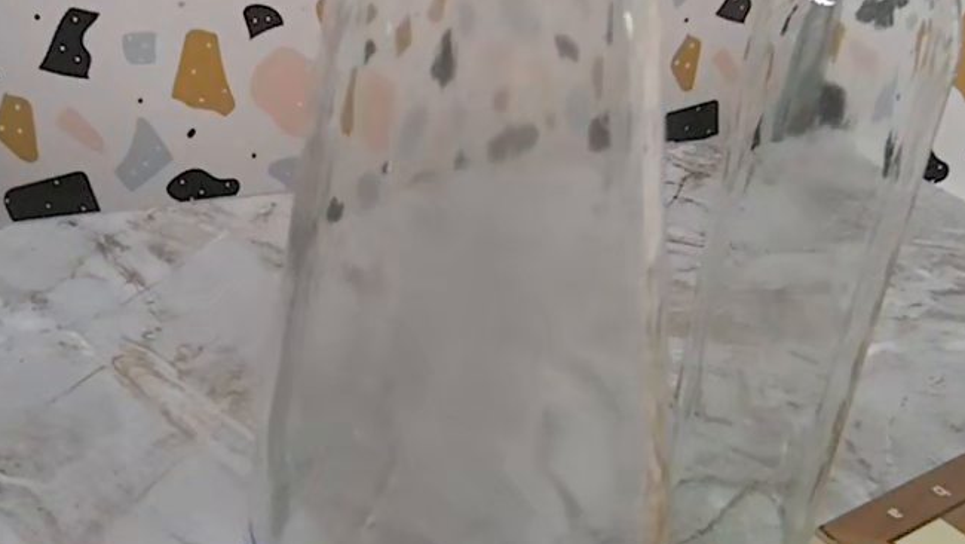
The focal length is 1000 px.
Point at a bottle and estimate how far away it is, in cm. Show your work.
Pixel: (857, 17)
Edge pixels: (747, 64), (942, 106)
Size in the image = √((942 - 747)² + (106 - 64)²) = 199 px
Actual size ≈ 5.5 cm
Distance from the camera = focal length · actual size / size in the image = 1000 · 5.5 / 199 = 27.6 cm
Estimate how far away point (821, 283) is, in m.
0.312
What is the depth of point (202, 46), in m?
0.657
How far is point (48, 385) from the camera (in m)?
0.455
